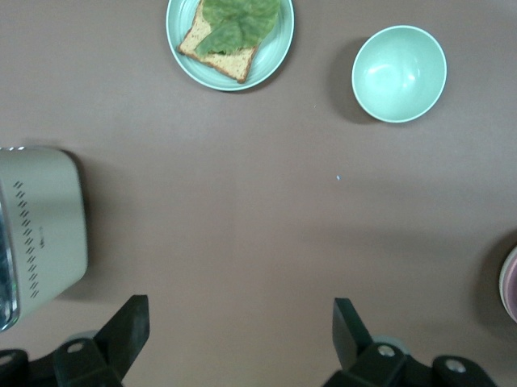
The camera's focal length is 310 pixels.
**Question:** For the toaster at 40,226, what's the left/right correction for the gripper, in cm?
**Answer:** Left 31.0 centimeters.

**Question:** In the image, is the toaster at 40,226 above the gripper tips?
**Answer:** Yes.

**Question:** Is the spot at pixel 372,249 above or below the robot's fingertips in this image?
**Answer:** Above.

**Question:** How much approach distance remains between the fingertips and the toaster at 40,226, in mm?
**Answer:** 287 millimeters.

